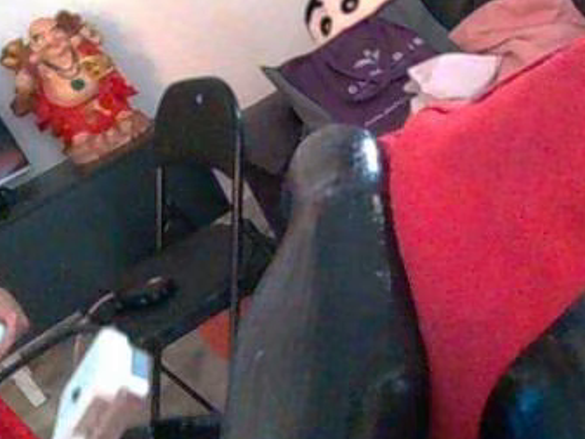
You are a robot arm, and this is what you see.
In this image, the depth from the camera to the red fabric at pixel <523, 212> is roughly 6.0 cm.
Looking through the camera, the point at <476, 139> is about 6.4 cm away.
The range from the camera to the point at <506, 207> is 6.1 cm.
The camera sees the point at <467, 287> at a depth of 6.0 cm.
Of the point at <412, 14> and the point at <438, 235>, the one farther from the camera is the point at <412, 14>.
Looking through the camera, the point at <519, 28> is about 97.9 cm away.
